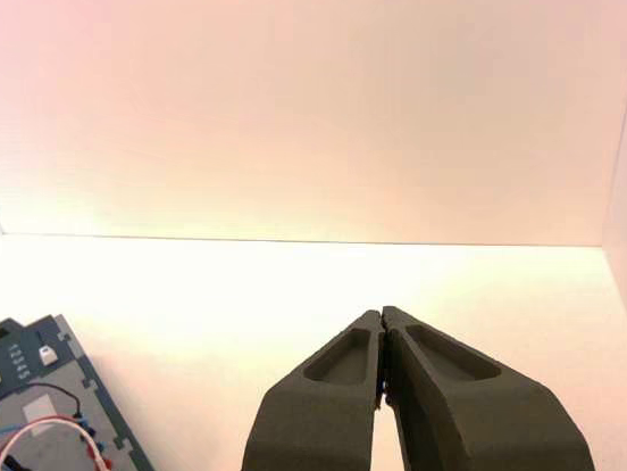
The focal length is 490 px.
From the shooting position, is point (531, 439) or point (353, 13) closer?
point (531, 439)

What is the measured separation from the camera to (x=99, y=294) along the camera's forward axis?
802mm

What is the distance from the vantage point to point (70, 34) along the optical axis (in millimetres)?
738

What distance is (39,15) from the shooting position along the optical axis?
2.410 feet

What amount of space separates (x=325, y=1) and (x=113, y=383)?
1.828 feet

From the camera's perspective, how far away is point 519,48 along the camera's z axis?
0.593 m

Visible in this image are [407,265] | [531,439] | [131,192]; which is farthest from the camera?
[131,192]

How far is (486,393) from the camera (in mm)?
80

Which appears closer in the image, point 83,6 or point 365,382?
point 365,382

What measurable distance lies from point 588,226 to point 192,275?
0.629m

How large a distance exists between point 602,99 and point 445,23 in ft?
0.752

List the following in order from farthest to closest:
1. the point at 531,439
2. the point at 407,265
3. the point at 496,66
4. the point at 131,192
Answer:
the point at 131,192 → the point at 407,265 → the point at 496,66 → the point at 531,439

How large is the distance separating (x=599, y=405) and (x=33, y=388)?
1.972ft

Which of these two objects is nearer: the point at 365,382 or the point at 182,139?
the point at 365,382

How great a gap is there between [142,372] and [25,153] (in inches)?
19.71

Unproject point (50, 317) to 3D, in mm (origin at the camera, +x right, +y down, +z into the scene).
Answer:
(-324, 103, 626)

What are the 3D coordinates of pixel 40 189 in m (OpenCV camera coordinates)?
(-0.504, -0.085, 0.938)

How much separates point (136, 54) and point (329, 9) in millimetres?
298

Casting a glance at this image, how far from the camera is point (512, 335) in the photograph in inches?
23.34

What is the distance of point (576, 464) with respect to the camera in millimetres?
67

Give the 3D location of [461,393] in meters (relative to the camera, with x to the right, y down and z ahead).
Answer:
(0.026, 0.027, 0.081)

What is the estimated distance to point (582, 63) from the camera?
0.584m

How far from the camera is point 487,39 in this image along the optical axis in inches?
23.50
